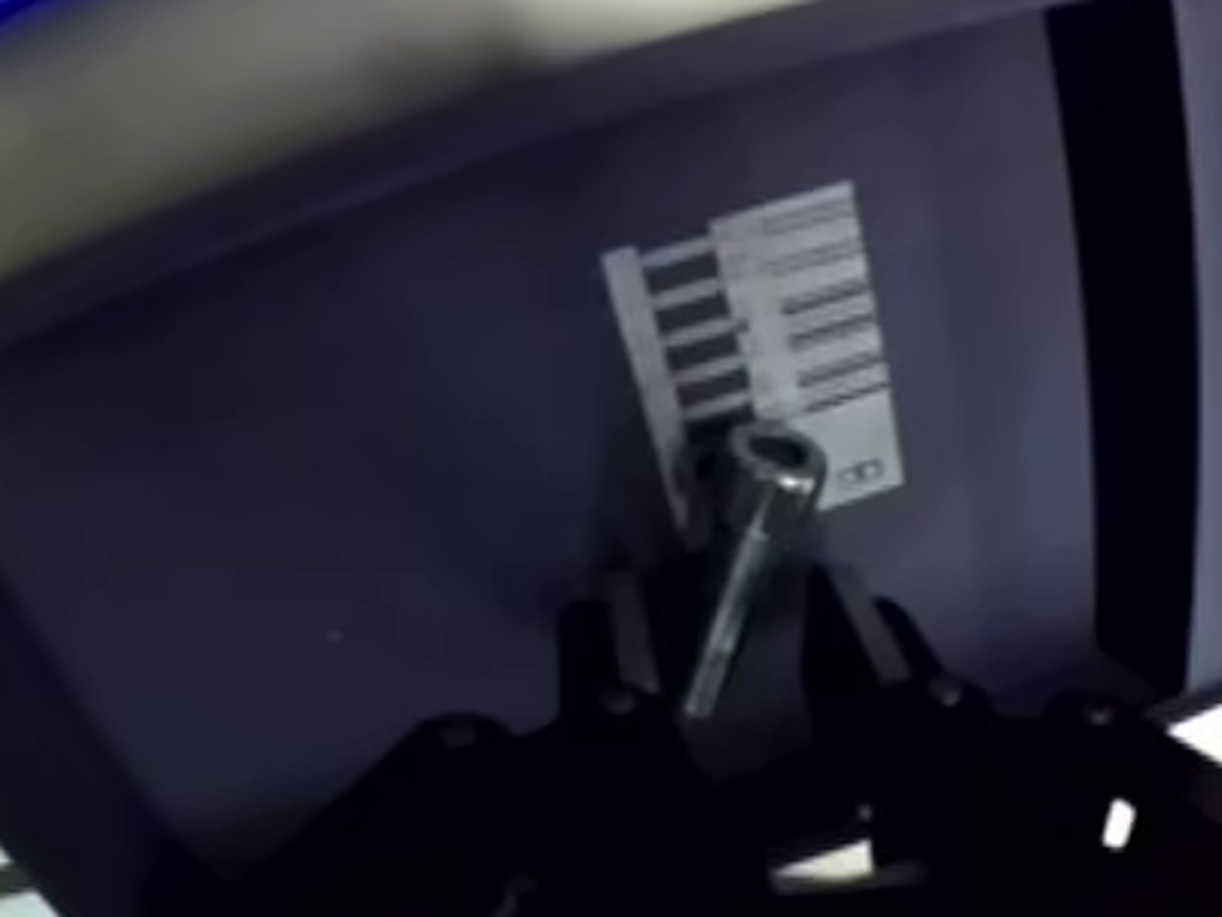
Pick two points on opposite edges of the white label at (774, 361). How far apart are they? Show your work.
Actual size ≈ 3.6 cm
Edges: (641, 398), (879, 333)
Apparent size = √((879 − 641)² + (398 − 333)²) = 247 px
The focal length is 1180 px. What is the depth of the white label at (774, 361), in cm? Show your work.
Distance from the camera = focal length × actual size ÷ apparent size = 1180 × 3.6 ÷ 247 = 17.2 cm
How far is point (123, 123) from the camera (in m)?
0.14
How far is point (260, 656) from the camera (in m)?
0.18
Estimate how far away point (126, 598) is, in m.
0.17
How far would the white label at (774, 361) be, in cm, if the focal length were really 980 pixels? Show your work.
Distance from the camera = focal length × actual size ÷ apparent size = 980 × 3.6 ÷ 247 = 14.3 cm
